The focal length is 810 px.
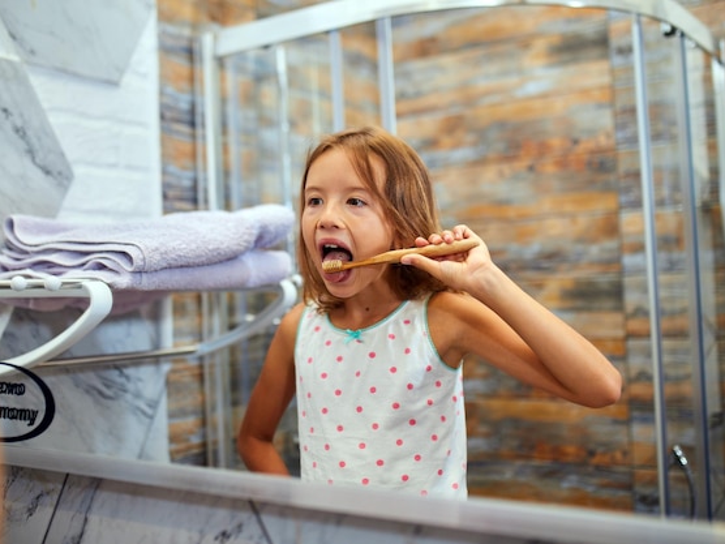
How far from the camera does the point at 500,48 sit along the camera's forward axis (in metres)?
1.98

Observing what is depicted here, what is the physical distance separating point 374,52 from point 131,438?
778mm

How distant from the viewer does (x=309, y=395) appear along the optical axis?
1.00m

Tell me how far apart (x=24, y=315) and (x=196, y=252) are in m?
0.27

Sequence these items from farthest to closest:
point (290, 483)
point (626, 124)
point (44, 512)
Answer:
point (626, 124) > point (44, 512) > point (290, 483)

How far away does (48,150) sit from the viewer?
1224mm

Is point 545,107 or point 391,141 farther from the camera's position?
point 545,107

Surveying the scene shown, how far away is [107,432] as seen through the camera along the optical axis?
121 cm

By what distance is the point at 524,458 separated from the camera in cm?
183

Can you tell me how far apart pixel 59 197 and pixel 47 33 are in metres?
0.25

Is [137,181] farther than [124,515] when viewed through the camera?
Yes

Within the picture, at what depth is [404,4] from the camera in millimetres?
1394

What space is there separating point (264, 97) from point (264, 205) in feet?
0.89

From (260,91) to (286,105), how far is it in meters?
0.07

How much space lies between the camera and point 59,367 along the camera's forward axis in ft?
3.70

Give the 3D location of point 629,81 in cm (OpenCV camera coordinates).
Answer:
(54, -39, 166)

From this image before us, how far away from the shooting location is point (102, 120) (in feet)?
4.39

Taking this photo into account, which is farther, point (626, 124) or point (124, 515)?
point (626, 124)

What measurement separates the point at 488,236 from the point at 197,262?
2.82ft

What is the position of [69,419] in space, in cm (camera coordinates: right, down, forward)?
(-40, 20, 109)

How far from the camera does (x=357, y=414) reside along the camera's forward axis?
0.94 meters

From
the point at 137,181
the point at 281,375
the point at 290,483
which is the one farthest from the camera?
the point at 137,181

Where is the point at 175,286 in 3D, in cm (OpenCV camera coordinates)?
(-26, 2, 112)
